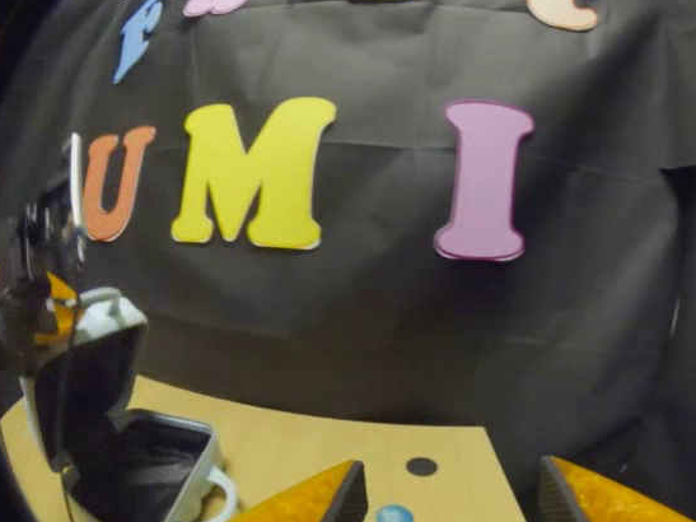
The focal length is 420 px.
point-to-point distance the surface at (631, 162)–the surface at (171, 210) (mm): 1001
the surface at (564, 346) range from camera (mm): 752
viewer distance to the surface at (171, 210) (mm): 877
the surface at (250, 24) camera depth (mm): 834
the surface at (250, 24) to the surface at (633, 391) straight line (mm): 1322
